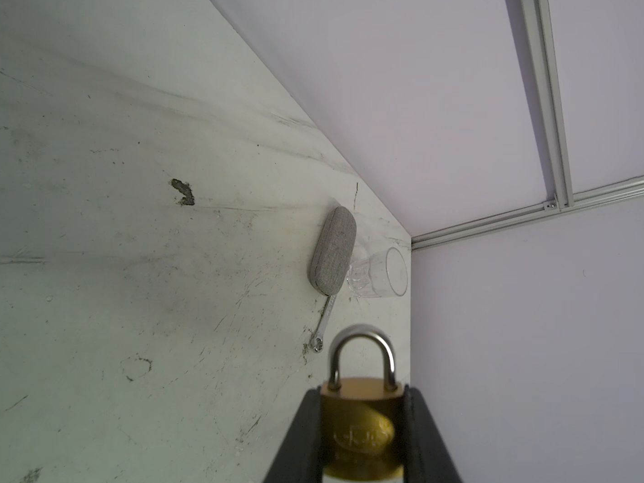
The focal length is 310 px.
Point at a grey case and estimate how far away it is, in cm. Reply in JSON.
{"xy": [331, 260], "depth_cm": 49.1}
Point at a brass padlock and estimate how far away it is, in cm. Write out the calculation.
Pixel: (361, 402)
Edge pixels: (321, 403), (402, 402)
Size in pixels = √((402 - 321)² + (403 - 402)²) = 81 px
Real size ≈ 2.2 cm
Depth = focal length · real size / size in pixels = 310 · 2.2 / 81 = 8.4 cm
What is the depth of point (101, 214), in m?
0.275
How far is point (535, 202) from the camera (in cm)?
75.9
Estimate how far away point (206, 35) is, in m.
0.418
